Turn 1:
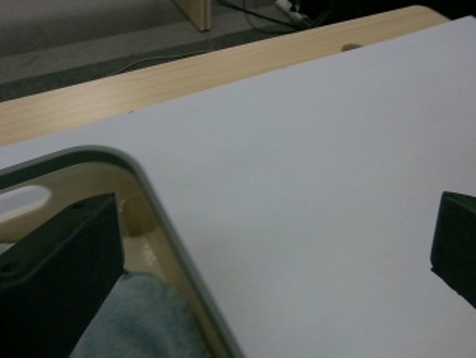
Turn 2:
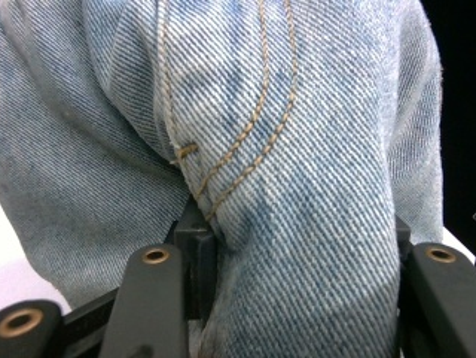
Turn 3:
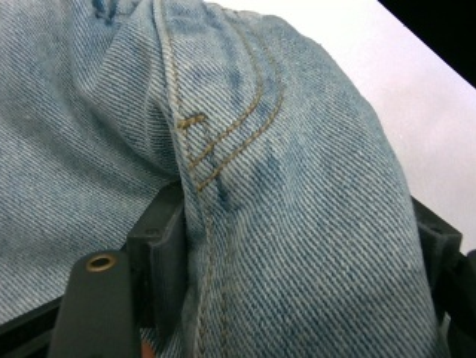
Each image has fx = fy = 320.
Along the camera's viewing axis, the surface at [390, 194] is 7.2 centimeters out.
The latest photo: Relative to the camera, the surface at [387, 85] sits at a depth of 30.9 centimeters.
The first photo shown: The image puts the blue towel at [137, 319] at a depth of 21.8 centimeters.
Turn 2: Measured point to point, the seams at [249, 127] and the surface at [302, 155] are 1.4 centimeters apart.
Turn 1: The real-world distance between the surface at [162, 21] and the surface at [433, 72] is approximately 167.8 centimeters.
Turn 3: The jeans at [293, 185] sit 7.5 centimeters from the camera.
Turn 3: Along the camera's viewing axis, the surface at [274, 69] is 8.8 centimeters out.
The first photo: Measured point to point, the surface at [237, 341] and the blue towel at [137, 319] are 7.0 centimeters apart.
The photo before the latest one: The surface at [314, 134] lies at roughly 7.2 centimeters from the camera.
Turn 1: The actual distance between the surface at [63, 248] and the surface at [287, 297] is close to 21.0 centimeters.
